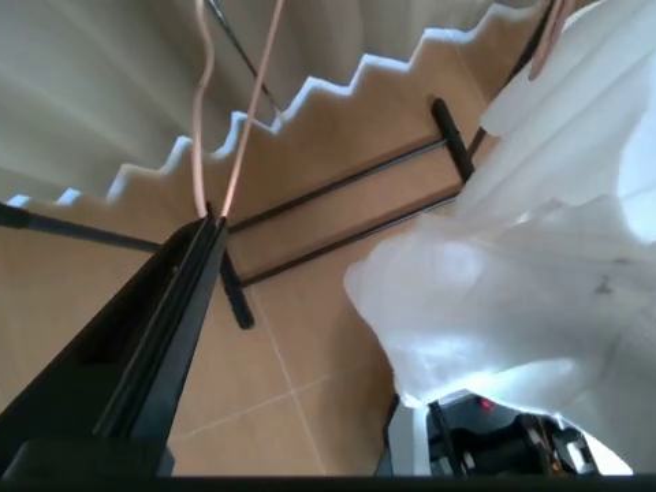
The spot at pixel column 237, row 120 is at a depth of 1.35 m.
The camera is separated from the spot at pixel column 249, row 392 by 1.27 m.
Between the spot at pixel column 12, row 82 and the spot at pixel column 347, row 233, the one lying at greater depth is the spot at pixel column 347, row 233.
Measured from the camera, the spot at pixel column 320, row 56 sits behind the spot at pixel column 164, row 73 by 0.20 m.
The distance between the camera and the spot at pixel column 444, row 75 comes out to 1.33 m.
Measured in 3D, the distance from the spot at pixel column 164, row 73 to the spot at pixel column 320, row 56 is 0.41 m.
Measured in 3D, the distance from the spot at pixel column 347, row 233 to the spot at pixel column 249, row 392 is 0.53 m.
